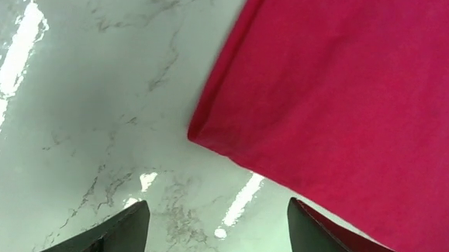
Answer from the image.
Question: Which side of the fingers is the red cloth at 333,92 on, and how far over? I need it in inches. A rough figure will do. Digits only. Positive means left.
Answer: -3

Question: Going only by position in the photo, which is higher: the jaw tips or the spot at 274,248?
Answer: the jaw tips

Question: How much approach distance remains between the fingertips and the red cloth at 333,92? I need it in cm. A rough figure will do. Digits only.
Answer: 7

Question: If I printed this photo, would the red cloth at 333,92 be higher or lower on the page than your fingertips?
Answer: higher

